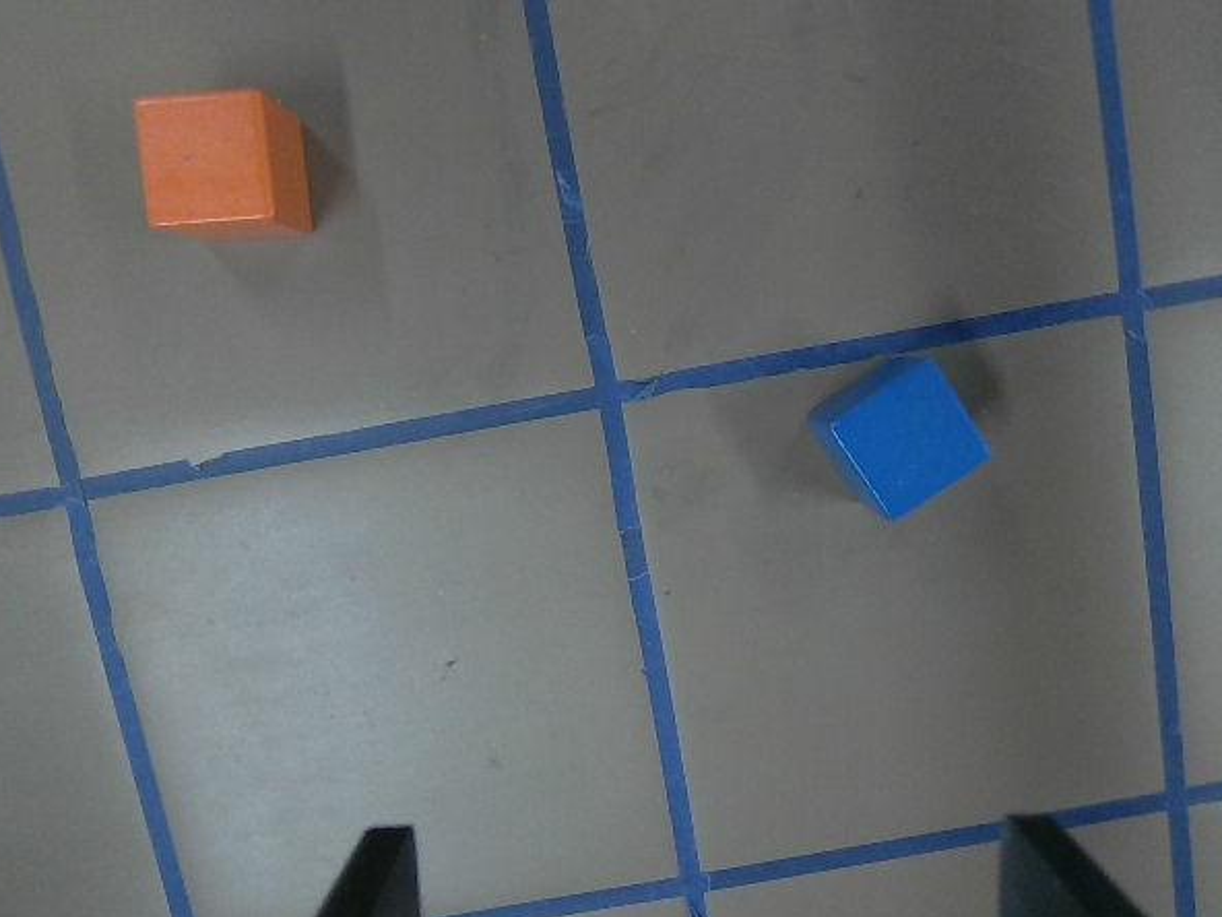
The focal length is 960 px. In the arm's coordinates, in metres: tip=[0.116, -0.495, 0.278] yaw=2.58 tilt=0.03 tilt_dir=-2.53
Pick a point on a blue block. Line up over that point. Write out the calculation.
Blue block: pixel (901, 434)
Where the gripper would land: (652, 572)
Gap right in the picture ≈ 0.100 m
Gap up in the picture ≈ 0.061 m
Picture right, in the arm's axes = (cos(yaw), sin(yaw)) = (cos(2.58), sin(2.58)) = (-0.846, 0.533)
Picture up, in the arm's axes = (-sin(yaw), cos(yaw)) = (-0.533, -0.846)
Move = gap right × picture right + gap up × picture up = 0.100 × (-0.846, 0.533) + 0.061 × (-0.533, -0.846) = (-0.117, 0.002) m
Target = tip + move = (0.116, -0.495) + (-0.117, 0.002) = (-0.001, -0.493) m
Length of the move = √((-0.117)² + 0.002²) = 0.117 m
Already lined up (within 0.02 m)? 0.117 ≥ 0.02, so no
